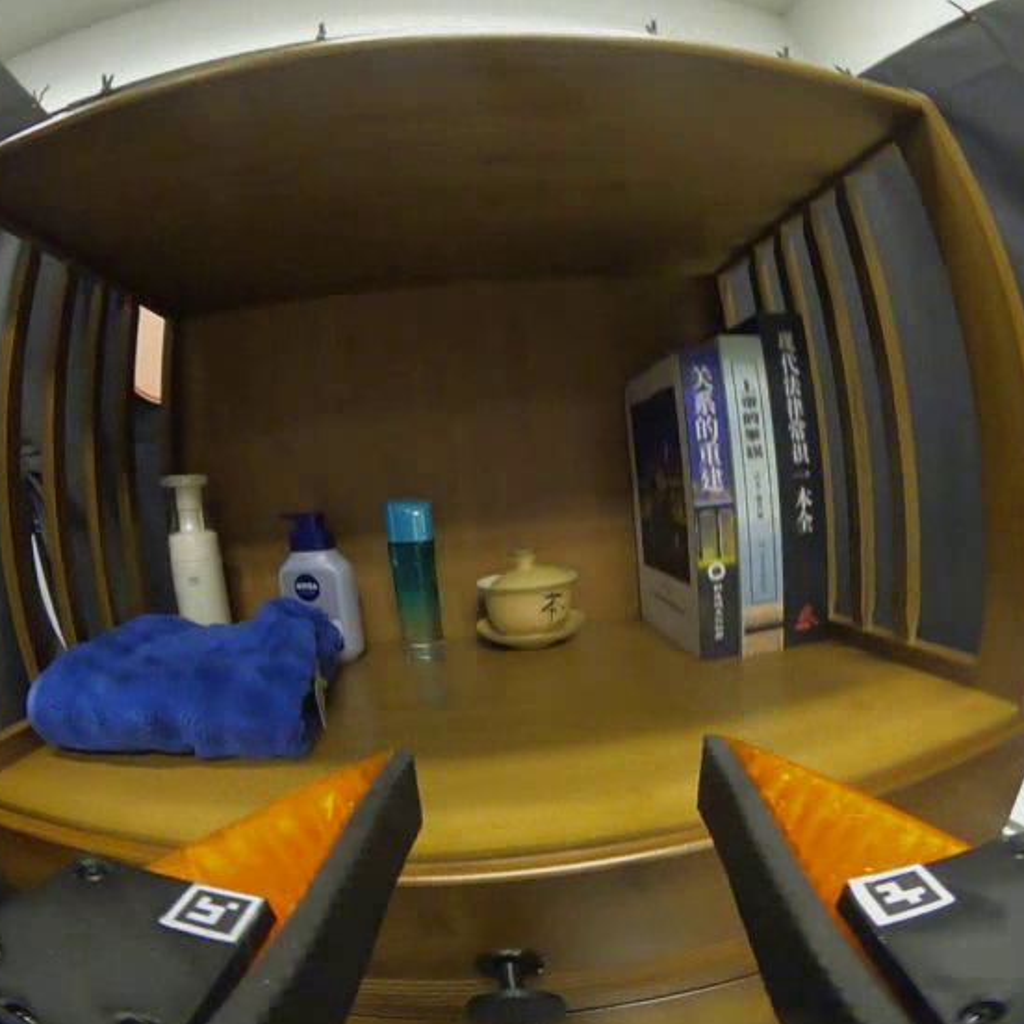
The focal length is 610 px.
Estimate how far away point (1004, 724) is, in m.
0.22
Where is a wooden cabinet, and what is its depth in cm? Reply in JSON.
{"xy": [462, 377], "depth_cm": 55.1}
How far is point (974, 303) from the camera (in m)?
0.23
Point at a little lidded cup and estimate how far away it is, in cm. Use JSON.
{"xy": [529, 596], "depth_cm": 47.5}
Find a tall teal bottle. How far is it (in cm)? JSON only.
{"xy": [412, 572], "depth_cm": 47.6}
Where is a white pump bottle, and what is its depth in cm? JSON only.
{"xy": [195, 548], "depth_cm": 44.0}
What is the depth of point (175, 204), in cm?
28.2
